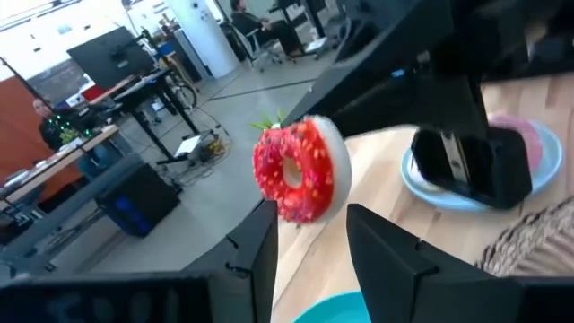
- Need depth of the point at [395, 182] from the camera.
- 45 centimeters
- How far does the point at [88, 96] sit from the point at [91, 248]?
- 164 centimeters
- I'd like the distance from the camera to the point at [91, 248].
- 282 centimeters
